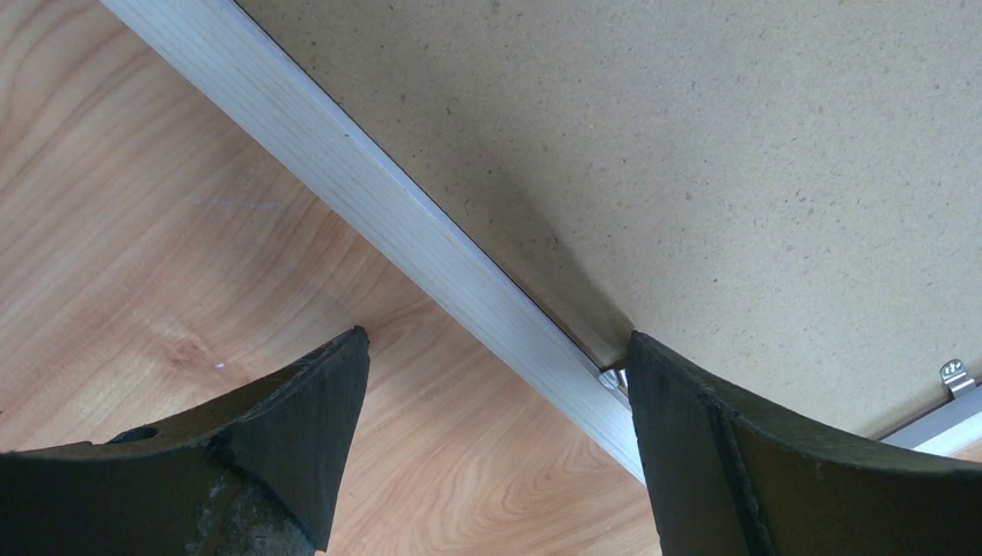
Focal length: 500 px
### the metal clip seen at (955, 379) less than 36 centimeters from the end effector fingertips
Yep

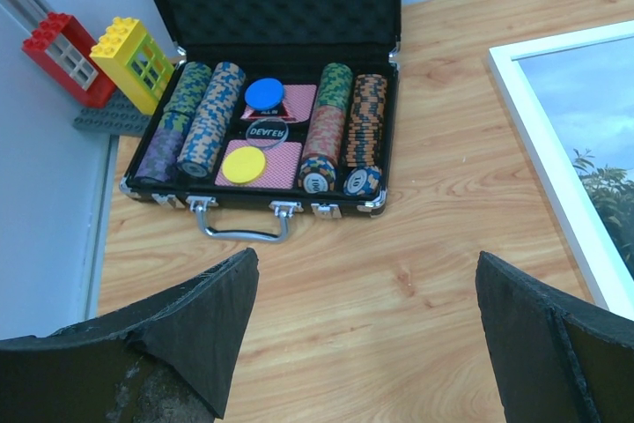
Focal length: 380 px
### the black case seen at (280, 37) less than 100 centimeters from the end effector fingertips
Yep

